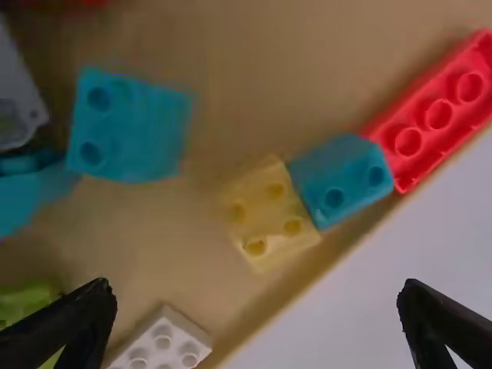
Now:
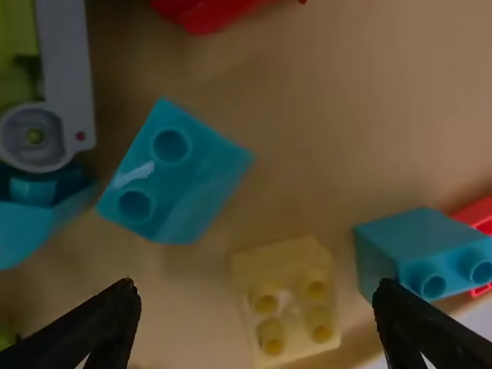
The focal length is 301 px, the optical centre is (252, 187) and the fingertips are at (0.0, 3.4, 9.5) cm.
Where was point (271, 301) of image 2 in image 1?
[240, 210]
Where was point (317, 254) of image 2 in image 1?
[270, 163]
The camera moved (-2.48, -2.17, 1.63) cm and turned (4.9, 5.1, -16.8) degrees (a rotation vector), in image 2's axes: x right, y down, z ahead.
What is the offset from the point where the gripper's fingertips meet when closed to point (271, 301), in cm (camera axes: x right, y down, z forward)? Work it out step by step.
Same point in image 1: (240, 210)
Lens distortion: small
Corrected for the turn = (240, 210) rotated by (-4.9, -5.1, 16.8) degrees = (203, 228)
Disparity in y = 228 - 301 = -73 px
Pixels from centre = 228 - 187 = 41 px
Depth = (focal length * move down - pixels from centre * move ahead) / disparity = (301 * (-2.17) - 41 * 1.63) / (-73) = (-653.17 - 66.83) / (-73) = -720 / (-73) = 9.9 cm
Right of the camera = (x - centre x) * depth / focal length = (271 - 252) * 9.9 / 301 = 0.6 cm
Down from the camera = (y - centre y) * depth / focal length = (301 - 187) * 9.9 / 301 = 3.7 cm
From the fingertips = (right, down, depth) - fingertips = (0.6, 3.7, 9.9) - (0.0, 3.4, 9.5) = (0.6, 0.3, 0.4) cm
Is that point where the fingertips would close? yes
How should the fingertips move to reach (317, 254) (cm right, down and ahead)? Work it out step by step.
Same point in image 1: (270, 163)
Lens distortion: small
Corrected for the turn = (270, 163) rotated by (-4.9, -5.1, 16.8) degrees = (246, 191)
Disparity in x = 246 - 317 = -71 px
Pixels from centre = 246 - 252 = -6 px
Depth = (focal length * move right - pixels from centre * move ahead) / disparity = (301 * (-2.48) - (-6) * 1.63) / (-71) = (-746.48 - (-9.78)) / (-71) = -736.7 / (-71) = 10.4 cm
Right of the camera = (x - centre x) * depth / focal length = (317 - 252) * 10.4 / 301 = 2.2 cm
Down from the camera = (y - centre y) * depth / focal length = (254 - 187) * 10.4 / 301 = 2.3 cm
From the fingertips = (right, down, depth) - fingertips = (2.2, 2.3, 10.4) - (0.0, 3.4, 9.5) = (2.2, -1.1, 0.9) cm
Is that point where the fingertips would close? maybe
